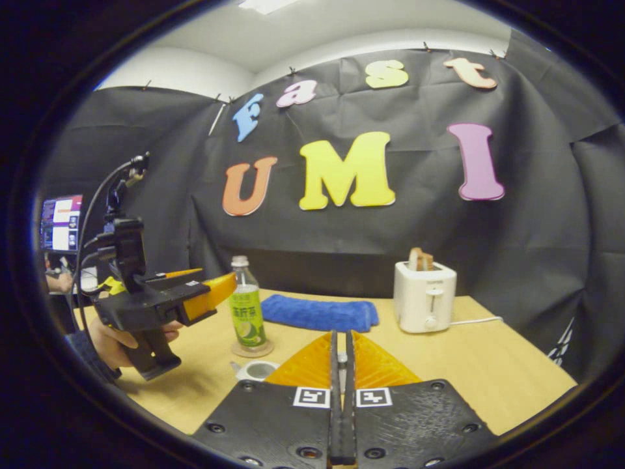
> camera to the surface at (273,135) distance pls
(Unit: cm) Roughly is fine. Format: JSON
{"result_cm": 87}
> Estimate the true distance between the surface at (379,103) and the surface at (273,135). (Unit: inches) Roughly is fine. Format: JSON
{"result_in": 20}
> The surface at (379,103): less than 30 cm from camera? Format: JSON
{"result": false}
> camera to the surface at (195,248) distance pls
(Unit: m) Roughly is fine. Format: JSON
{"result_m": 0.96}
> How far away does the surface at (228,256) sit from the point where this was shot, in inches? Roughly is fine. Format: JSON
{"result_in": 35}
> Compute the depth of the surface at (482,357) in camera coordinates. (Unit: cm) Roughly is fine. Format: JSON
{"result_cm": 21}
